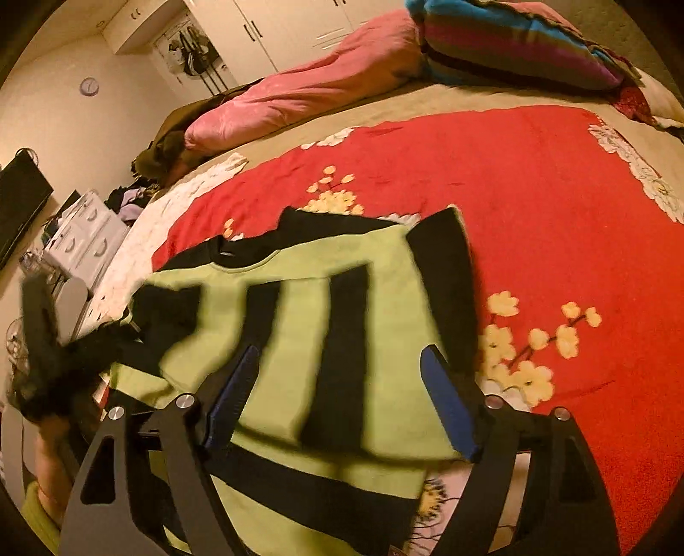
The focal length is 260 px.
the pink duvet at (299, 89) observed depth: 57.3 centimetres
the surface at (394, 156) observed depth: 31.7 centimetres
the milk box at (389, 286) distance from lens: can't see any milk box
